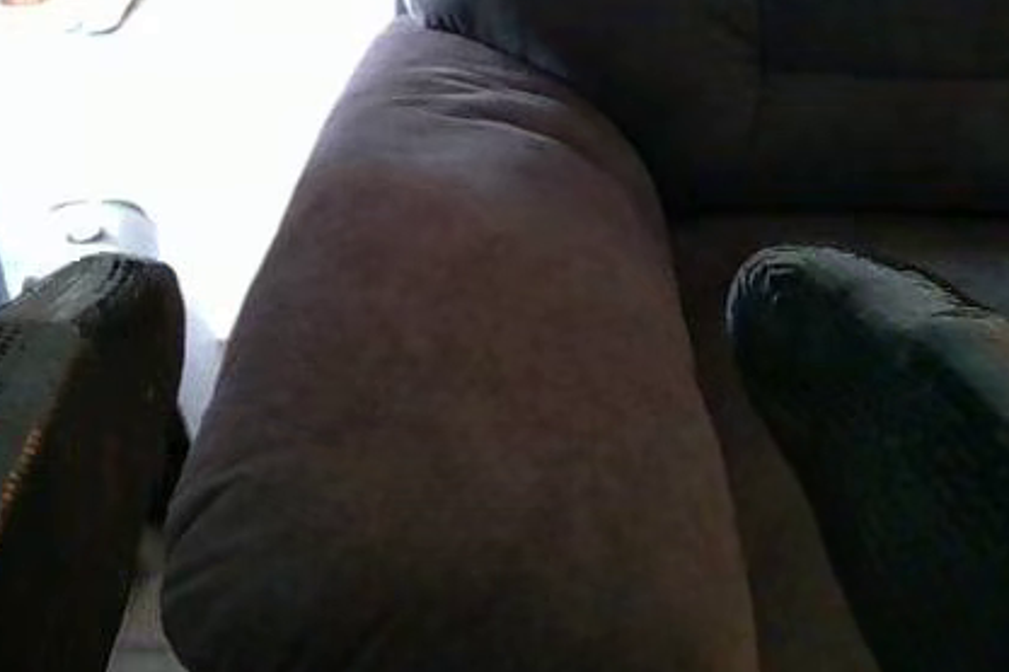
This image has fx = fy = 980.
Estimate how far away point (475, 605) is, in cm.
37.3
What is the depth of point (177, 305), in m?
0.10
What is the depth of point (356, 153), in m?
0.65
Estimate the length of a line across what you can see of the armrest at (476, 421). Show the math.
Actual span ≈ 25.6 cm
Edges: (229, 349), (726, 495)
Span in pixels = √((726 - 229)² + (495 - 349)²) = 518 px
